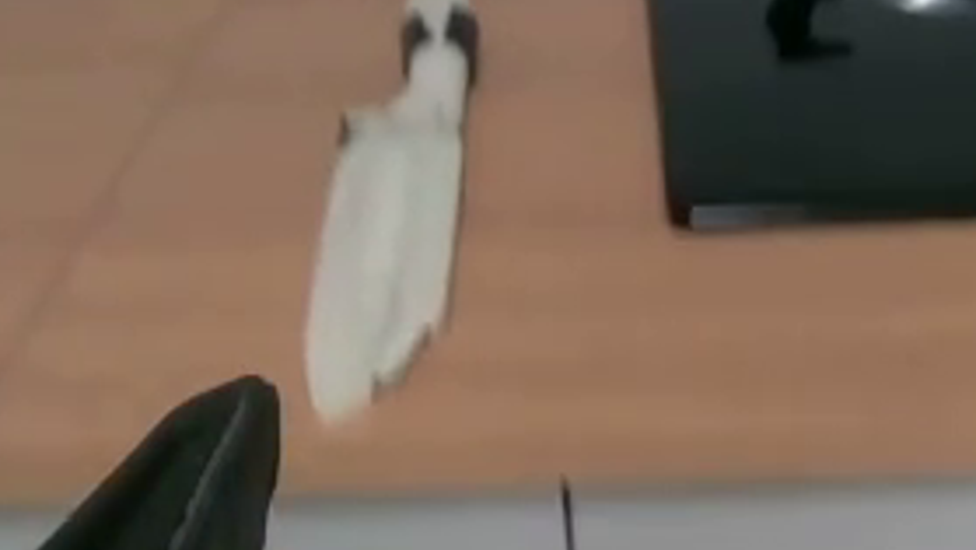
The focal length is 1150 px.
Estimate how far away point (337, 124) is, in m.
0.416
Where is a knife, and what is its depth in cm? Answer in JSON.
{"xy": [400, 169], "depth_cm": 36.6}
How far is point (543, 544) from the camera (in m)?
0.339
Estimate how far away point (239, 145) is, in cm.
40.8
